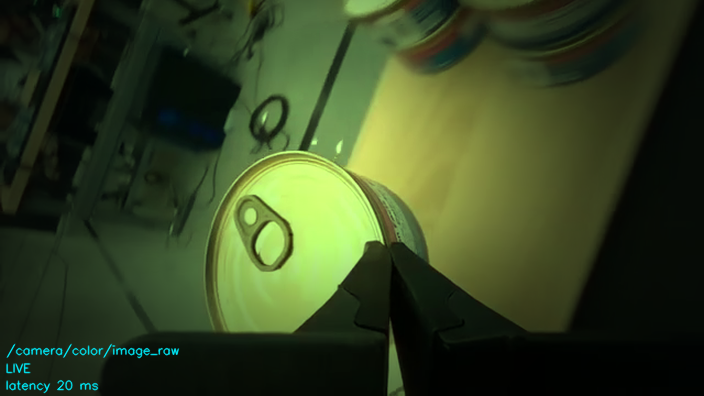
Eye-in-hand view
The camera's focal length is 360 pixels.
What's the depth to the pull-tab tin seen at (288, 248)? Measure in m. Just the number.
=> 0.122
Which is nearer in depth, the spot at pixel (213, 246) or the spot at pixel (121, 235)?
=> spot at pixel (213, 246)
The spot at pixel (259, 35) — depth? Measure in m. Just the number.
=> 2.248
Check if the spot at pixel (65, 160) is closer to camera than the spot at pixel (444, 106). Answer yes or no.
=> no
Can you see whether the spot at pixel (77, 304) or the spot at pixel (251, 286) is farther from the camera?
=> spot at pixel (77, 304)
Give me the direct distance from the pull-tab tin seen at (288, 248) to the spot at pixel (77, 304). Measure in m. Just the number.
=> 3.983
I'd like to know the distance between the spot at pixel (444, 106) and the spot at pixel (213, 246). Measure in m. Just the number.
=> 0.202
